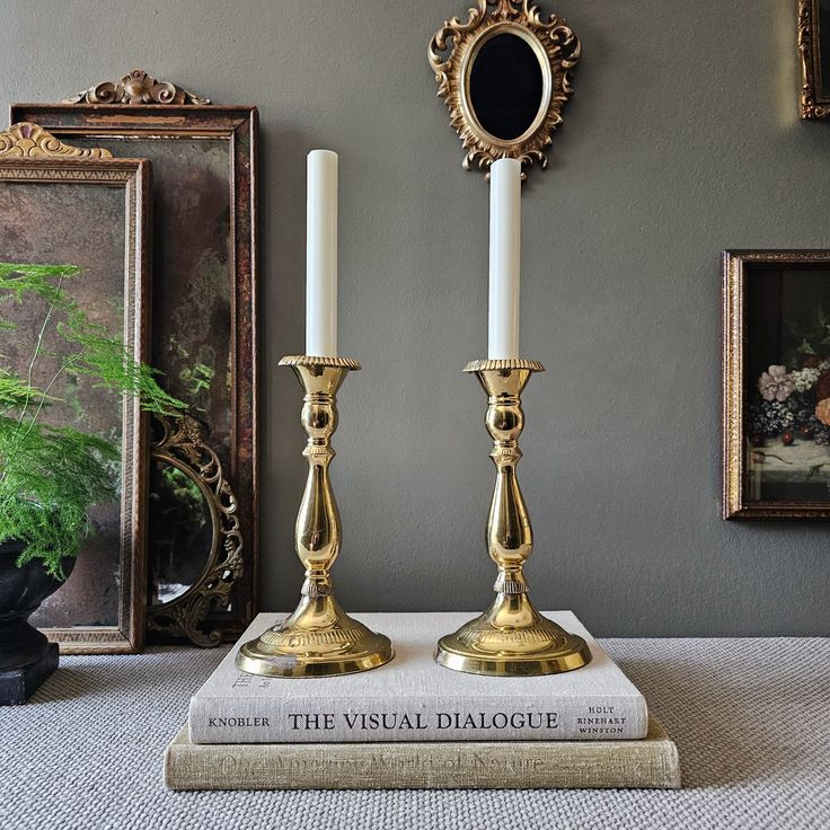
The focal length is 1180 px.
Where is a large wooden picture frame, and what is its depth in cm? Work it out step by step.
Pixel: (196, 309)
Opposite edges: (165, 84), (232, 638)
Apparent span = sqrt((232 - 165)**2 + (638 - 84)**2) = 558 px
Actual span ~ 42.1 cm
Distance from the camera = focal length * actual span / apparent span = 1180 * 42.1 / 558 = 89.0 cm
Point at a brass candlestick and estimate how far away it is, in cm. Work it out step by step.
Pixel: (317, 552)
Opposite edges: (315, 676), (321, 358)
Apparent span = sqrt((321 - 315)**2 + (676 - 358)**2) = 318 px
Actual span ~ 19.6 cm
Distance from the camera = focal length * actual span / apparent span = 1180 * 19.6 / 318 = 72.7 cm
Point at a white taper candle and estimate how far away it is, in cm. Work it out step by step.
Pixel: (321, 254)
Opposite edges: (319, 355), (321, 150)
Apparent span = sqrt((321 - 319)**2 + (355 - 150)**2) = 205 px
Actual span ~ 12.7 cm
Distance from the camera = focal length * actual span / apparent span = 1180 * 12.7 / 205 = 73.1 cm
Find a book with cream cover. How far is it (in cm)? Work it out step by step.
Pixel: (426, 762)
Opposite edges: (165, 767), (679, 762)
Apparent span = sqrt((679 - 165)**2 + (767 - 762)**2) = 514 px
Actual span ~ 28.3 cm
Distance from the camera = focal length * actual span / apparent span = 1180 * 28.3 / 514 = 65.0 cm
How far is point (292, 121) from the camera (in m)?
0.900
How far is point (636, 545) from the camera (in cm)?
90.6
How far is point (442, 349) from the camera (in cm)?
90.2
